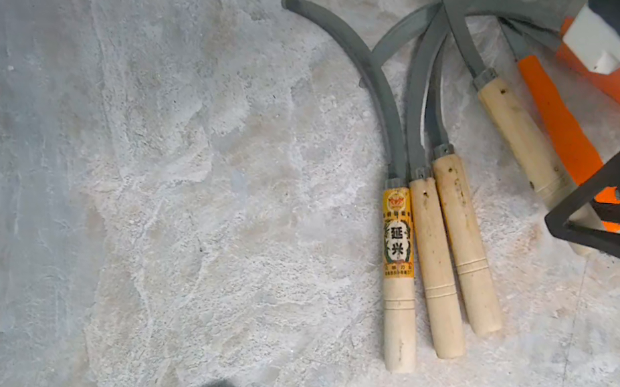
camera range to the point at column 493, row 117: 13.5 inches
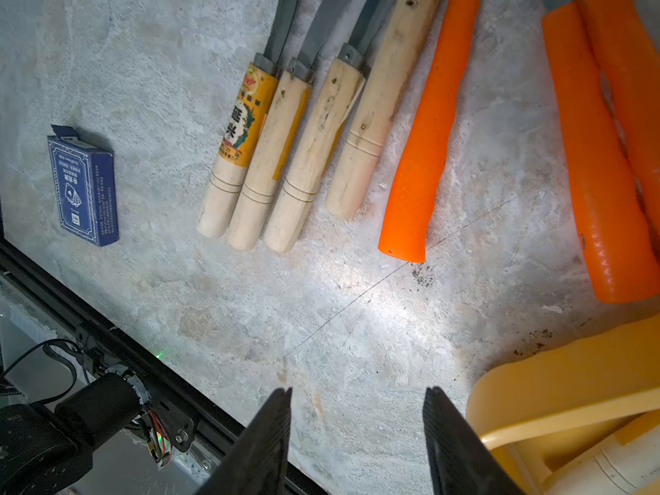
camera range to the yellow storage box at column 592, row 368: 5.1 inches
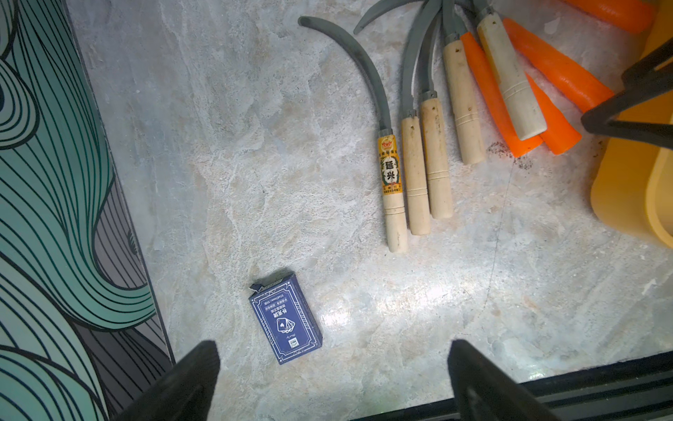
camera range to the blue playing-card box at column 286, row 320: 11.5 inches
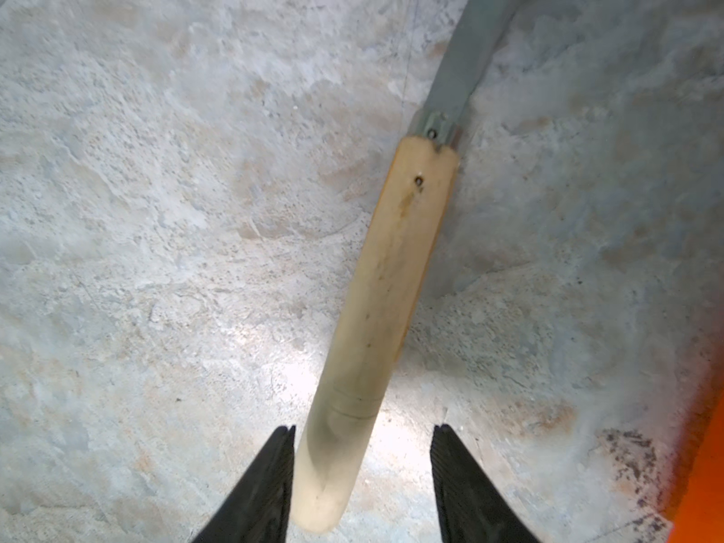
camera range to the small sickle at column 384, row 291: 3.7 inches
